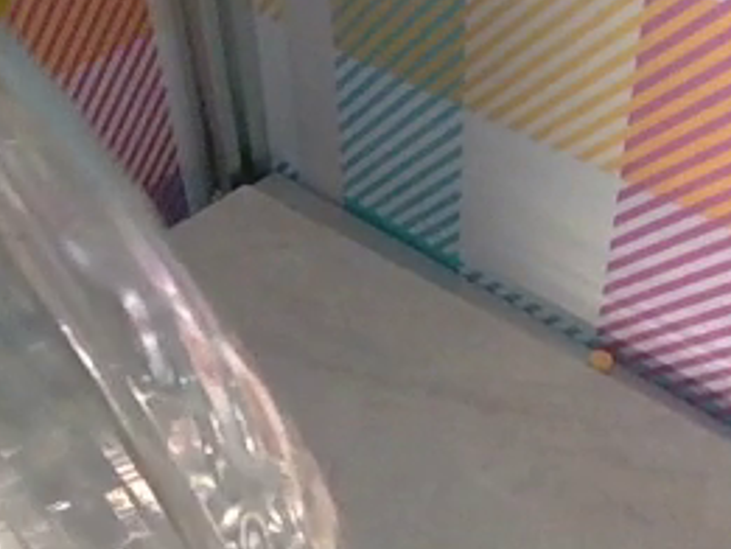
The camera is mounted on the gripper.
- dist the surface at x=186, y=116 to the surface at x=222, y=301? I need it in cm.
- 14.7 cm
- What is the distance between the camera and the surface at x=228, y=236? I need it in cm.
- 58.2 cm
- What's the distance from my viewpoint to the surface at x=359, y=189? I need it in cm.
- 60.7 cm
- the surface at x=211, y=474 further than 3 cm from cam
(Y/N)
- Y
